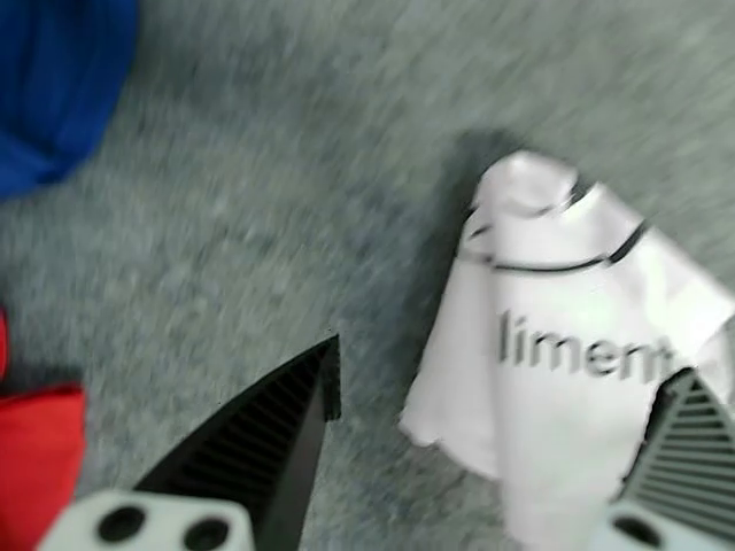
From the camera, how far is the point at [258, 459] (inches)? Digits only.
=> 3.5
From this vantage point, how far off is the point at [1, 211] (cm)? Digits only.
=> 20.9
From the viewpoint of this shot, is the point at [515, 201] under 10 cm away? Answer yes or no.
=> No
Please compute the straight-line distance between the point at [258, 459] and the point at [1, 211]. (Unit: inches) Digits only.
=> 7.3
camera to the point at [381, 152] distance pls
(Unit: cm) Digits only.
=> 23.0
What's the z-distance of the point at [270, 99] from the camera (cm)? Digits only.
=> 22.3
